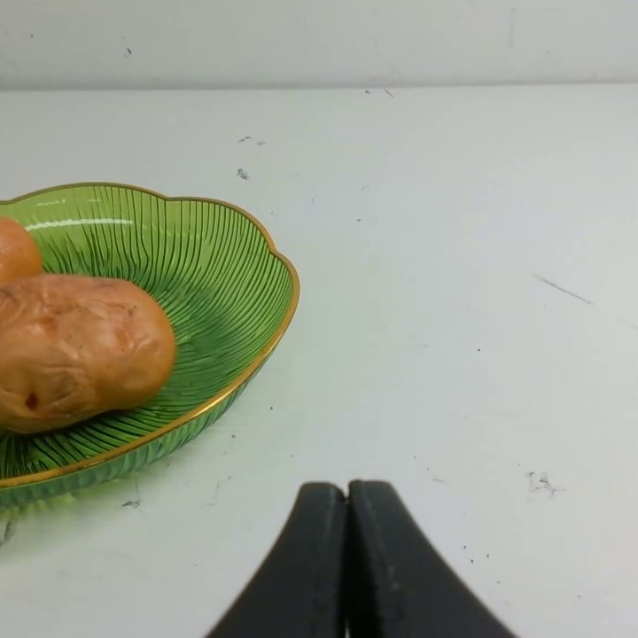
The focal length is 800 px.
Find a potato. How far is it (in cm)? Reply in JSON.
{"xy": [57, 355], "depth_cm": 32.0}
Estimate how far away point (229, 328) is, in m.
0.409
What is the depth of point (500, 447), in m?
0.354
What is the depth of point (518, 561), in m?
0.302
